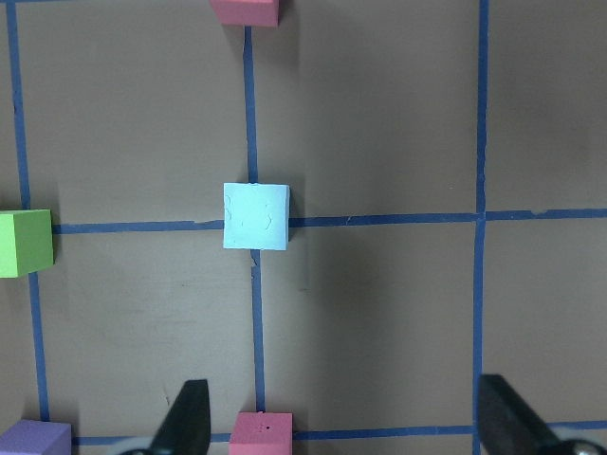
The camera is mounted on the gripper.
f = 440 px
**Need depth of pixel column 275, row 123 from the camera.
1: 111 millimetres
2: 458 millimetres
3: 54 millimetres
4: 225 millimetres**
2

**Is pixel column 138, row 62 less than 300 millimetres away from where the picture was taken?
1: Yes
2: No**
2

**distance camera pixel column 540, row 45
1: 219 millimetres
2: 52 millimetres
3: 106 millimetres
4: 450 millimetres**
4

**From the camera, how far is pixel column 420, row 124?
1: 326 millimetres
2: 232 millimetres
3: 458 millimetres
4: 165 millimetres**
3

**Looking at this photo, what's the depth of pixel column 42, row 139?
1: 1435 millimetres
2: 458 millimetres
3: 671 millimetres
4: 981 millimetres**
2

